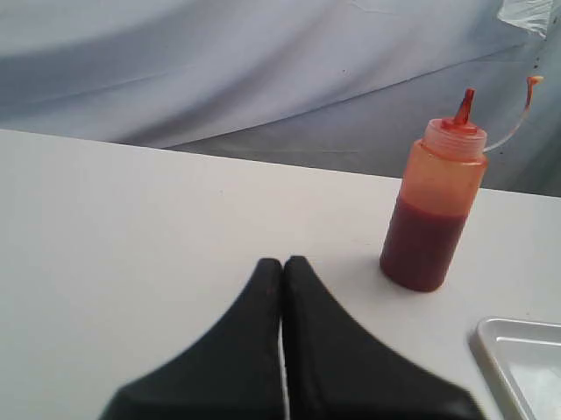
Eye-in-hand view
How far away from the viewer does point (491, 144) sit? (Unit: mm)
1330
For this image, determine the depth of point (102, 40). (Unit: mm)
952
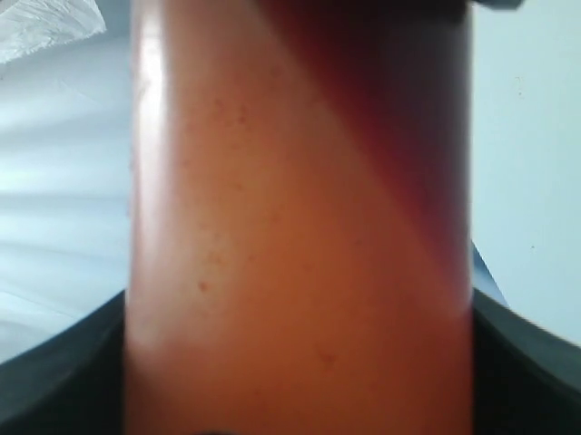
How far away from the viewer does point (509, 279) sit? (Unit: mm)
572
For this image, determine the depth of point (263, 263). (Unit: mm)
75
